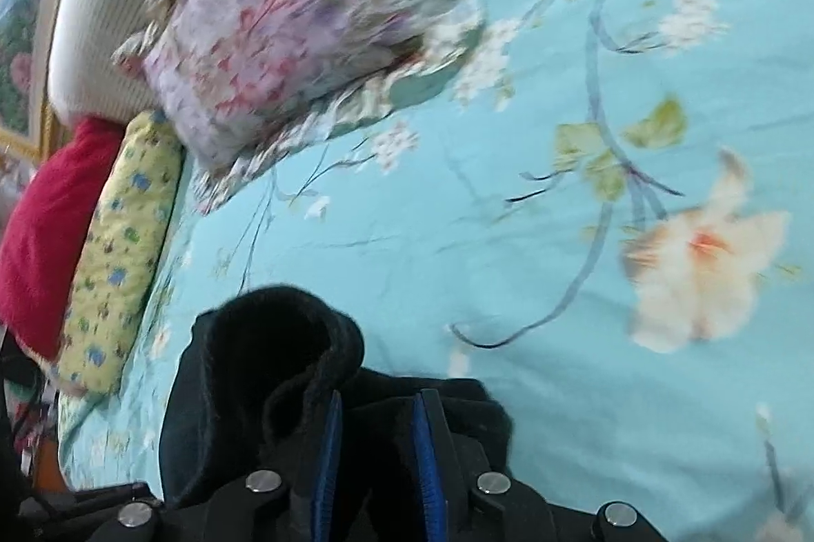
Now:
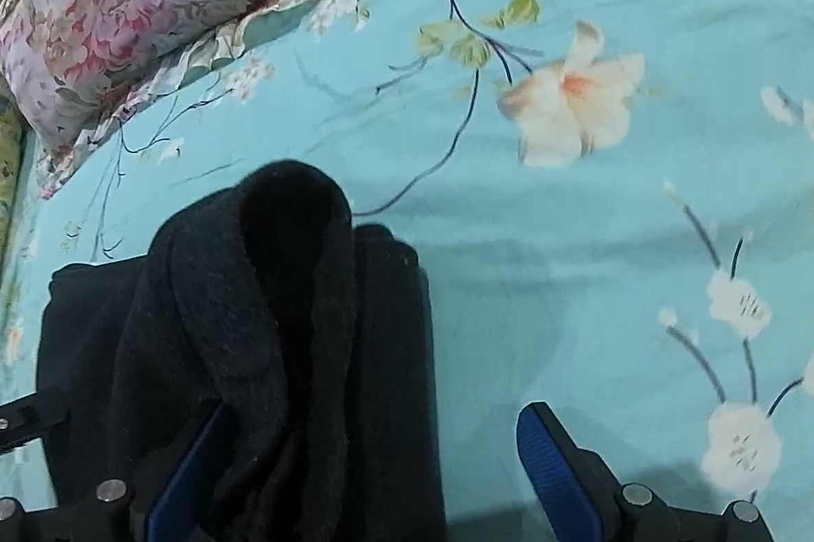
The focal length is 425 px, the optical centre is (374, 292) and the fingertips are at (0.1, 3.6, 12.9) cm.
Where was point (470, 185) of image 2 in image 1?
[572, 354]
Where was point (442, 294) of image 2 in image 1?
[524, 459]
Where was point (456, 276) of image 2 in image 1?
[539, 444]
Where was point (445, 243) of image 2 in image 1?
[537, 408]
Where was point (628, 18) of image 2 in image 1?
[781, 152]
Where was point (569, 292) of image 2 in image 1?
[629, 495]
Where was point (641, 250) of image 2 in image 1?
[709, 477]
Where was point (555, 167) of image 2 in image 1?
[660, 352]
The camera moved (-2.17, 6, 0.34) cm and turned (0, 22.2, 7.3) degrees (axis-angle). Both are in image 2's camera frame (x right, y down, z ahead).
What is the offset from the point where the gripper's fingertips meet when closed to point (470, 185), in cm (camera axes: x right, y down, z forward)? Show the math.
Same point in image 1: (572, 354)
Lens distortion: large, but it mostly cancels out here
With the camera's turn undone = (572, 354) rotated by (0, -22.2, -7.3) degrees = (401, 335)
Shift in y = 335 - 185 = 150 px
Pixels from centre = 335 - 292 = 43 px
Depth = (focal length × move down - pixels from centre × move ahead) / shift = (425 × 6 - 43 × 0.34) / 150 = (2550 - 14.62) / 150 = 2535.38 / 150 = 16.9 cm
Right of the camera ≈ 4.0 cm
Down from the camera ≈ -4.4 cm
From the fingertips = (right, down, depth) - fingertips = (4.0, -4.4, 16.9) - (0.1, 3.6, 12.9) = (3.9, -8.0, 4.0) cm
Between the fingers? no
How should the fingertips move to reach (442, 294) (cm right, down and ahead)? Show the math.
Same point in image 1: (524, 459)
Lens distortion: too large to triangulate
Depth by eye ≈ 15.9 cm
Right of the camera = (x - centre x) × depth / focal length = (442 - 374) × 15.9 / 425 = 2.5 cm
Down from the camera = (y - centre y) × depth / focal length = (294 - 292) × 15.9 / 425 = 0.1 cm
From the fingertips = (right, down, depth) - fingertips = (2.5, 0.1, 15.9) - (0.1, 3.6, 12.9) = (2.4, -3.5, 3.0) cm
Between the fingers? no
